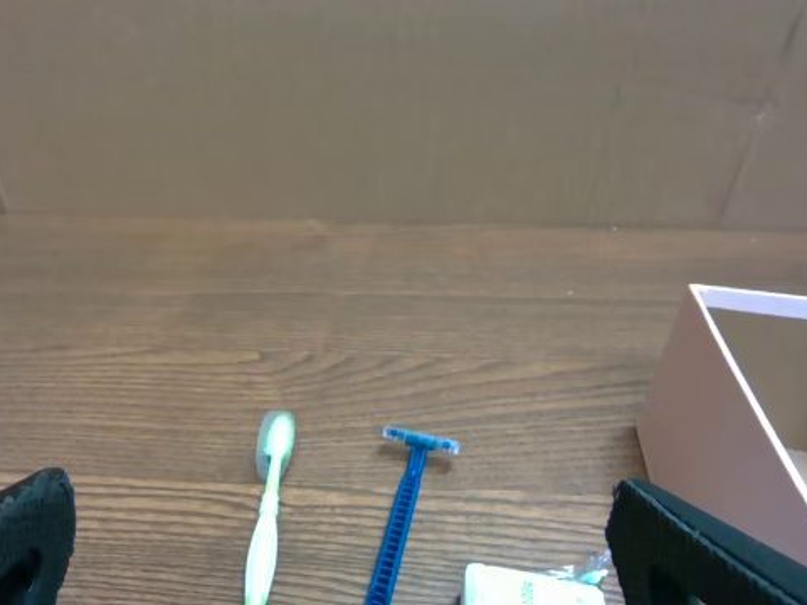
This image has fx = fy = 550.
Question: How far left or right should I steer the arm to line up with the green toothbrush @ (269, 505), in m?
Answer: Approximately 0.038 metres to the left.

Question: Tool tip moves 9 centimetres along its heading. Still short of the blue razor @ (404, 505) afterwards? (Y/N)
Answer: Y

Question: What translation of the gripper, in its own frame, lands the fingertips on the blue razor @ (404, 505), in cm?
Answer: It's 3.0 centimetres to the right, 14.6 centimetres down and 13.8 centimetres forward.

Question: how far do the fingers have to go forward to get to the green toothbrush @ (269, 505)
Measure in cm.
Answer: It's 12.9 centimetres.

